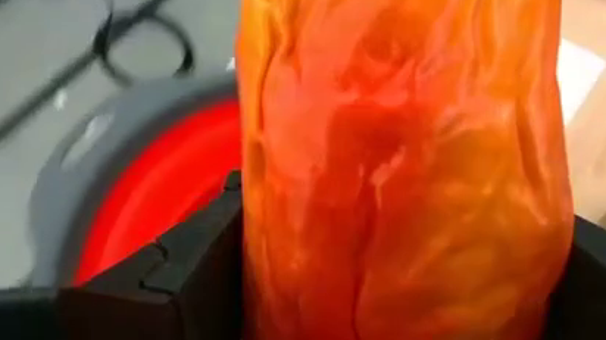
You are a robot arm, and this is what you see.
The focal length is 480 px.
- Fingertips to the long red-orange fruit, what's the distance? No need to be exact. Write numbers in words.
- five centimetres
